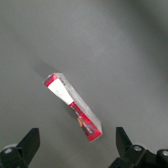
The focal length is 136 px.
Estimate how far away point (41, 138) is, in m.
0.48
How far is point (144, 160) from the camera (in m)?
0.10
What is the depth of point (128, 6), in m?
0.43
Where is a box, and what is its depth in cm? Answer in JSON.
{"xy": [72, 106], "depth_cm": 36.0}
